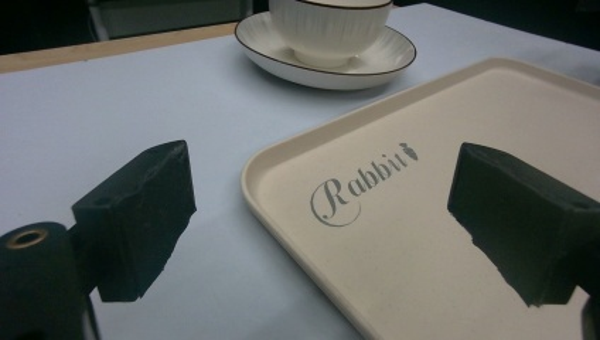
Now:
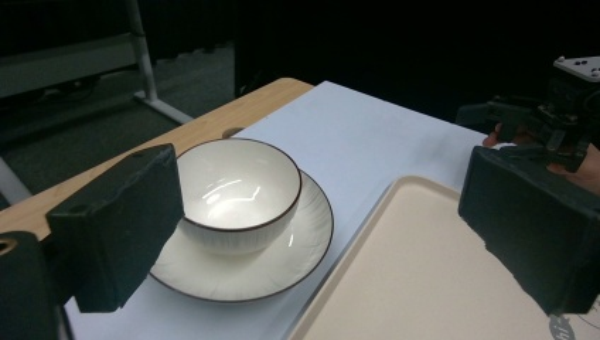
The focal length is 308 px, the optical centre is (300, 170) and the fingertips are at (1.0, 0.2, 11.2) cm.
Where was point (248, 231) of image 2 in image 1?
[338, 9]
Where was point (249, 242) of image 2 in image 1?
[337, 26]
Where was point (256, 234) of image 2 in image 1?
[345, 16]
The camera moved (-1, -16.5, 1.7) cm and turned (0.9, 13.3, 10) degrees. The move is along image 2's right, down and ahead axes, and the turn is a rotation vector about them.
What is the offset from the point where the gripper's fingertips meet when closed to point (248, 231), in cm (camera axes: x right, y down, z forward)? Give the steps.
Match in image 1: (338, 9)
Lens distortion: small
Corrected for the turn = (338, 9) rotated by (-0.9, -13.3, -10) degrees = (238, 16)
Parallax in y = 16 − 231 = -215 px
Pixels from centre = 16 − 170 = -154 px
Depth = (focal length × move down − pixels from centre × move ahead) / parallax = (308 × (-16.5) − (-154) × 1.7) / (-215) = (-5082 − (-261.8)) / (-215) = -4820.2 / (-215) = 22.4 cm
Right of the camera = (x − centre x) × depth / focal length = (248 − 300) × 22.4 / 308 = -3.8 cm
Down from the camera = (y − centre y) × depth / focal length = (231 − 170) × 22.4 / 308 = 4.4 cm
Offset = (right, down, depth) − fingertips = (-3.8, 4.4, 22.4) − (1.0, 0.2, 11.2) = (-4.8, 4.2, 11.2) cm
Between the fingers? no
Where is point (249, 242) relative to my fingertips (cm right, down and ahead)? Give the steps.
Match in image 1: (337, 26)
Lens distortion: small
Corrected for the turn = (337, 26) rotated by (-0.9, -13.3, -10) degrees = (240, 33)
Parallax in y = 33 − 242 = -209 px
Pixels from centre = 33 − 170 = -137 px
Depth = (focal length × move down − pixels from centre × move ahead) / parallax = (308 × (-16.5) − (-137) × 1.7) / (-209) = (-5082 − (-232.9)) / (-209) = -4849.1 / (-209) = 23.2 cm
Right of the camera = (x − centre x) × depth / focal length = (249 − 300) × 23.2 / 308 = -3.8 cm
Down from the camera = (y − centre y) × depth / focal length = (242 − 170) × 23.2 / 308 = 5.4 cm
Offset = (right, down, depth) − fingertips = (-3.8, 5.4, 23.2) − (1.0, 0.2, 11.2) = (-4.8, 5.2, 12.0) cm
Between the fingers? no
